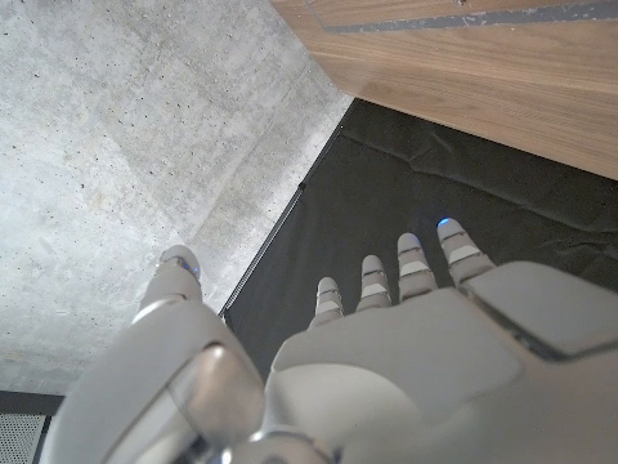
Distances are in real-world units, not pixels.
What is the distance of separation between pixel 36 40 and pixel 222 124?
1.326 ft

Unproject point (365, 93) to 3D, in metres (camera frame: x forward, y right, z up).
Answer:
(0.777, 0.149, 0.337)

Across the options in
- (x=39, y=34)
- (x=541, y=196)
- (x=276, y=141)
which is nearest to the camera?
(x=541, y=196)

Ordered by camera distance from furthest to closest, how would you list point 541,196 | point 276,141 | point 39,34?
1. point 276,141
2. point 39,34
3. point 541,196

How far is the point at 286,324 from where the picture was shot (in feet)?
2.474

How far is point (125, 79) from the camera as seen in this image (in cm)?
71.1

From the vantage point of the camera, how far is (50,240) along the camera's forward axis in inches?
31.05

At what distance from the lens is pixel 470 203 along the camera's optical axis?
513 millimetres

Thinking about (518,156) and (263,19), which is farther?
(263,19)

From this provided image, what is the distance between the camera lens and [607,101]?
0.310 meters

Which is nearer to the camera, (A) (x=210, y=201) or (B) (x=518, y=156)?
(B) (x=518, y=156)

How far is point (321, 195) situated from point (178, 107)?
1.464ft

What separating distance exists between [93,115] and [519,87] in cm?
87.8

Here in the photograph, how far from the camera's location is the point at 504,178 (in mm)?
487

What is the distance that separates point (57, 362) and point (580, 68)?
1451 mm

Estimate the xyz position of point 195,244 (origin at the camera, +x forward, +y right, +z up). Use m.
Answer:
(0.944, -0.378, -0.039)

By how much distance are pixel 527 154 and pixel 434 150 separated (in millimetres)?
175

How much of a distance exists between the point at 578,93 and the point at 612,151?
85mm

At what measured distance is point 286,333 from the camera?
0.741m

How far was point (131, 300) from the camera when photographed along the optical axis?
0.951 m

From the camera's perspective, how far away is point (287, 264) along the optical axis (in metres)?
0.858

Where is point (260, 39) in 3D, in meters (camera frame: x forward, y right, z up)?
(0.787, -0.129, 0.472)
